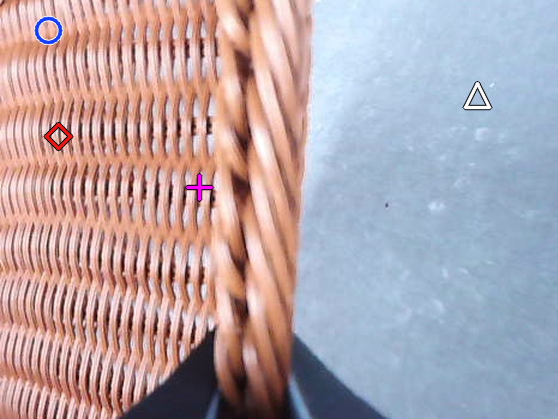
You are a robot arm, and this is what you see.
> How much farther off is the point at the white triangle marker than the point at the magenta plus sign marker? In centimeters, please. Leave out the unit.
33.8
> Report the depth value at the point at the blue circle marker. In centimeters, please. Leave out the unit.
21.0
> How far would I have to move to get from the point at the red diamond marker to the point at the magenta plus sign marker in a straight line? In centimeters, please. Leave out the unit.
7.3
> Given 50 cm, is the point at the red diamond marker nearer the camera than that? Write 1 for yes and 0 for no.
1
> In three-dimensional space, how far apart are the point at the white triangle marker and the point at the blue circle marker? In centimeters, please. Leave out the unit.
40.6
